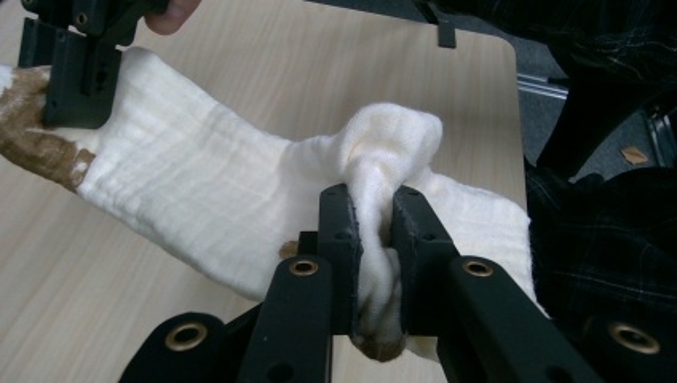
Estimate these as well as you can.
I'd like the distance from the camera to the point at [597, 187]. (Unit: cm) 39.1
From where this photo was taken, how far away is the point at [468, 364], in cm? 6.6
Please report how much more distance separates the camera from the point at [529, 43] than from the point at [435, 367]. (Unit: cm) 131.7
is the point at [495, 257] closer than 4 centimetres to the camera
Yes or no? No
